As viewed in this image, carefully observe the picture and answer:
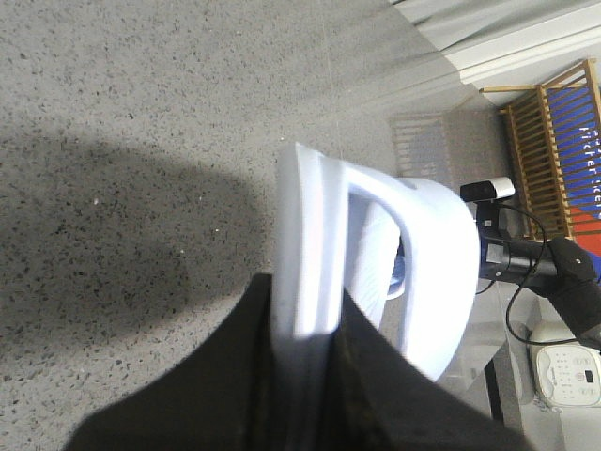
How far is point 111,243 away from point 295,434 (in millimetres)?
193

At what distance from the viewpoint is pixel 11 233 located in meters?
0.21

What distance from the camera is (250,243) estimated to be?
1.173 feet

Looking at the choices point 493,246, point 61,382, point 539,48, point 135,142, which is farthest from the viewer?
point 539,48

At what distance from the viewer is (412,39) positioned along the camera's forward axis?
0.86 metres

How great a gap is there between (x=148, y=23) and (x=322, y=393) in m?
0.29

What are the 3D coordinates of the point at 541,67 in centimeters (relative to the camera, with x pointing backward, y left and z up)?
(-129.8, -67.1, 38.4)

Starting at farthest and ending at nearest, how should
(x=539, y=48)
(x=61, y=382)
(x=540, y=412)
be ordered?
(x=540, y=412), (x=539, y=48), (x=61, y=382)

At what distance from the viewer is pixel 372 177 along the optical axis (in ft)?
0.42

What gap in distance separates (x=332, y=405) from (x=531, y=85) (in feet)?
5.39

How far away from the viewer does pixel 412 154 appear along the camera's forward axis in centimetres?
74.3

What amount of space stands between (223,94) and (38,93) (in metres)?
0.15

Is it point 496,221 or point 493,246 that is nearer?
point 493,246

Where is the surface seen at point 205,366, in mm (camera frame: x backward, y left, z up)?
(-70, 15, -25)

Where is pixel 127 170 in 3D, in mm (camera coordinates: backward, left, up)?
(-274, 103, 20)

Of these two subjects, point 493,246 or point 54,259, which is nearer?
point 54,259

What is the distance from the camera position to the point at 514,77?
135.4cm

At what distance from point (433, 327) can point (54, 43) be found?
0.24 meters

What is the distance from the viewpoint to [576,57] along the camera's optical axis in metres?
1.26

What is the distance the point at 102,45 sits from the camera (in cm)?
27.6

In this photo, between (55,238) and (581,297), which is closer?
(55,238)

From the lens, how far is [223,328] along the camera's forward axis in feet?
0.28

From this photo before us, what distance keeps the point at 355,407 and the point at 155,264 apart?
0.23m
